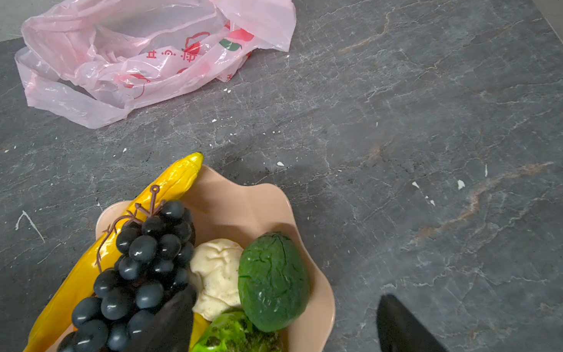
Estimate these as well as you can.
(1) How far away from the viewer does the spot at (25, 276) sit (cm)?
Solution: Around 33.3 centimetres
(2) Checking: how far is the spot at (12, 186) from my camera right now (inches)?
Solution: Around 15.5 inches
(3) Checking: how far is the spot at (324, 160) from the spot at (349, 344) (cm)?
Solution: Around 18.2 centimetres
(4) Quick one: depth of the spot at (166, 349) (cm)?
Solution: Around 7.8 centimetres
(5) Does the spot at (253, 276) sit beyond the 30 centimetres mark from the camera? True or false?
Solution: False
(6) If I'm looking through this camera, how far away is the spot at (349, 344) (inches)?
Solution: Around 10.0 inches
